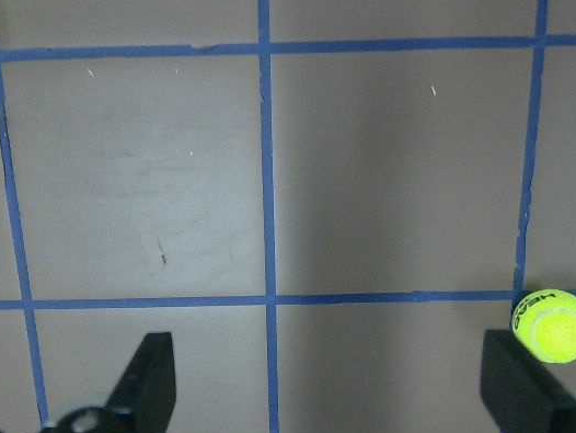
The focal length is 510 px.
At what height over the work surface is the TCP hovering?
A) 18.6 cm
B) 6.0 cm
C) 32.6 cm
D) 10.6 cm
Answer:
C) 32.6 cm
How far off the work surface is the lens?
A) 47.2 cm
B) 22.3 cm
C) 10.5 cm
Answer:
A) 47.2 cm
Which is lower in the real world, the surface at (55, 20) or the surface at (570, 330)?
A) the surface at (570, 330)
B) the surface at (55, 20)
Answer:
B) the surface at (55, 20)
